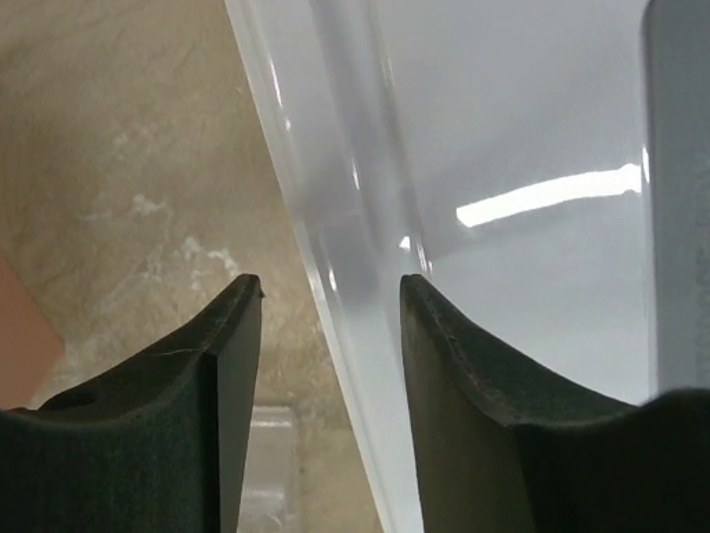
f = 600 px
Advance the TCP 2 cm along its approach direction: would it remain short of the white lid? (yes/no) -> Yes.
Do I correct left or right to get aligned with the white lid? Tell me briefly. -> The white lid is positioned to the gripper's right.
